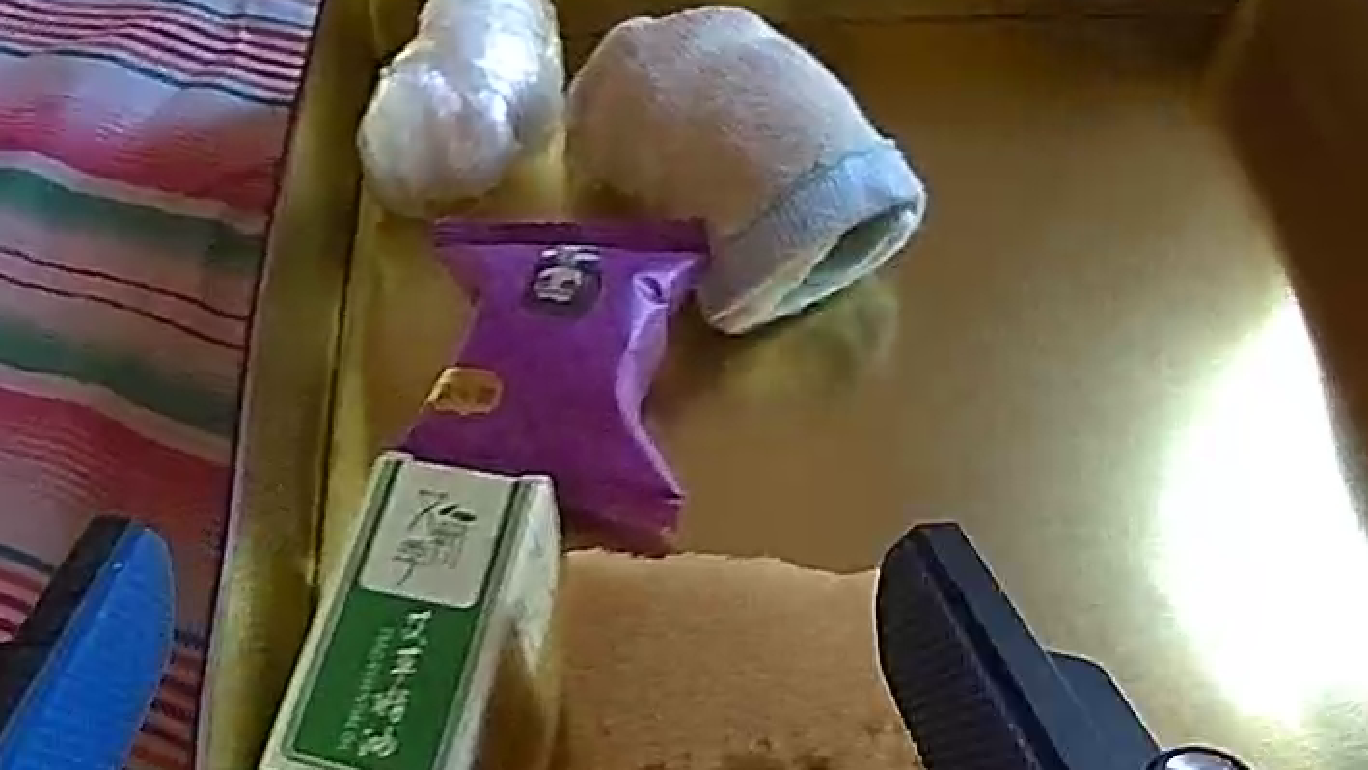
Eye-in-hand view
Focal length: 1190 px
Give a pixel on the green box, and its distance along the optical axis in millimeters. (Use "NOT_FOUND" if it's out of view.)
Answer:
<406, 680>, 172 mm
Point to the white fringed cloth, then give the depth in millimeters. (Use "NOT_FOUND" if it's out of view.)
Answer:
NOT_FOUND
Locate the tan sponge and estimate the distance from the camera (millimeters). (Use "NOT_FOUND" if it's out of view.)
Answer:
<734, 747>, 156 mm
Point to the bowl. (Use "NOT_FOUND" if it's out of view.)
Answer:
NOT_FOUND
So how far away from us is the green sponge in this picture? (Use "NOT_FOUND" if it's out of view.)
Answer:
NOT_FOUND
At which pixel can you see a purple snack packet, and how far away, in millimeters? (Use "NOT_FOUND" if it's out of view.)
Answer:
<564, 361>, 217 mm
